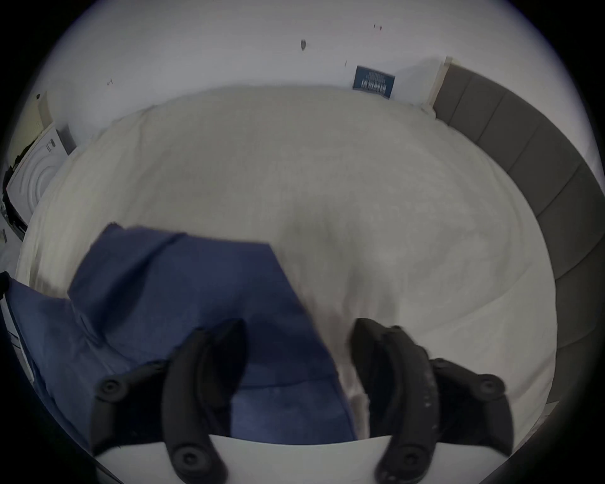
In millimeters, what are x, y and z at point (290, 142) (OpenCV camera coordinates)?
(-13, -110, 178)

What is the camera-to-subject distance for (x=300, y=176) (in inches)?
5.87

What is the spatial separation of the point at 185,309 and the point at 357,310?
0.336 ft

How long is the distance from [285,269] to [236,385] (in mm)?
75

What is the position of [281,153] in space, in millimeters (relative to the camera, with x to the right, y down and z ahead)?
(-22, -90, 166)

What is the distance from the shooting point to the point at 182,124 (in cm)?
20.6

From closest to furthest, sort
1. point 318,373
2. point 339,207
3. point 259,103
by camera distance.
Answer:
point 318,373 → point 339,207 → point 259,103

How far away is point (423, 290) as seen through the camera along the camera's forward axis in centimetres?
10.5

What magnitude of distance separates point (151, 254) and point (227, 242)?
62 millimetres

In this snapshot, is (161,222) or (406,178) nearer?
(161,222)

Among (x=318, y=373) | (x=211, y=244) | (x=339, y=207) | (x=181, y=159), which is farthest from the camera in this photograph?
(x=181, y=159)

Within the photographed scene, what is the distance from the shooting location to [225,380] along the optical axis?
6.5cm

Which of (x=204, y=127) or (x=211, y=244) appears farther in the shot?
(x=204, y=127)

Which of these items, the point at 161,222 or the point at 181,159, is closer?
the point at 161,222

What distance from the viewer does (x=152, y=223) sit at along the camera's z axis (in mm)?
113

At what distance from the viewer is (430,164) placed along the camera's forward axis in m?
0.196

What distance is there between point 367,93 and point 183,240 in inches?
27.14

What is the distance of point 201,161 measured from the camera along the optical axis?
0.153 meters

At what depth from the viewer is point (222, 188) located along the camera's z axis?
5.32 inches

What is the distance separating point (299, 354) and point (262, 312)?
0.031m

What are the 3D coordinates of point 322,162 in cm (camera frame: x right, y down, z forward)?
(1.9, -7.8, 16.3)

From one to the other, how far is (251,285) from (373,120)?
33.0 centimetres

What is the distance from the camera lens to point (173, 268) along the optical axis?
0.097 m
